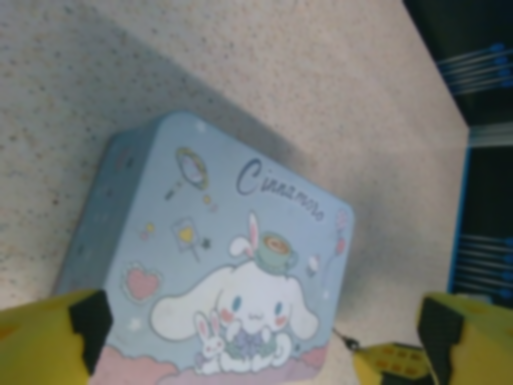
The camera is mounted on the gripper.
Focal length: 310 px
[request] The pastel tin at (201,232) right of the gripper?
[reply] No.
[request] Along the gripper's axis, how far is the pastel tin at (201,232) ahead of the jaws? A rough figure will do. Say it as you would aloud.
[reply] Six centimetres.
